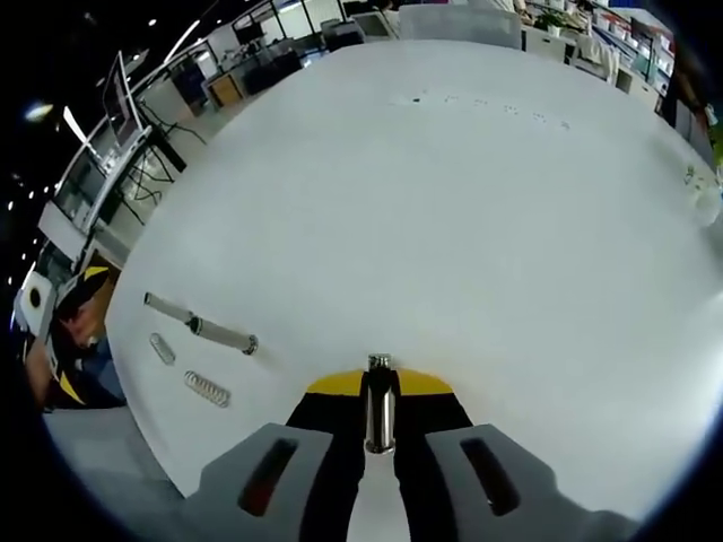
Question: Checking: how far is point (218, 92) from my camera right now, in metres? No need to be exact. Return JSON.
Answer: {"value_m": 2.96}

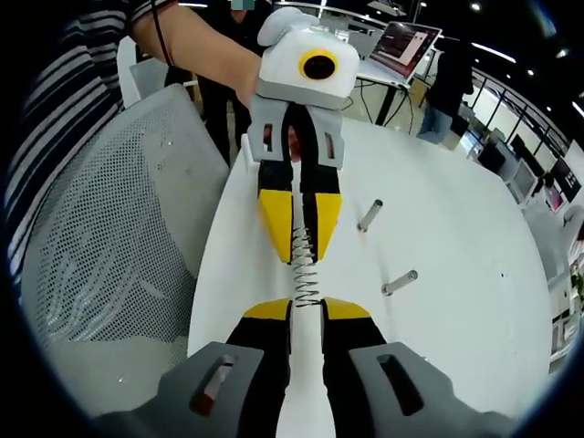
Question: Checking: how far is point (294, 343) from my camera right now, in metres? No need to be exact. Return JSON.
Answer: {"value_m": 0.17}

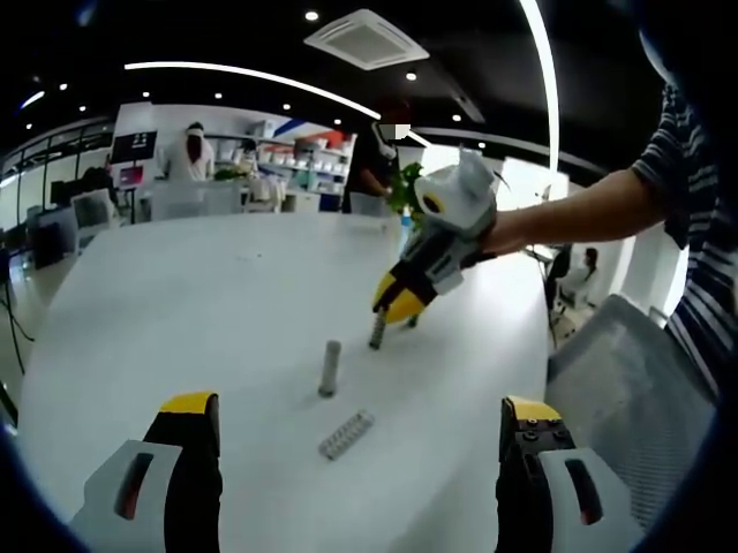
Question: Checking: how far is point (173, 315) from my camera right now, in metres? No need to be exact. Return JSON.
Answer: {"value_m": 0.25}

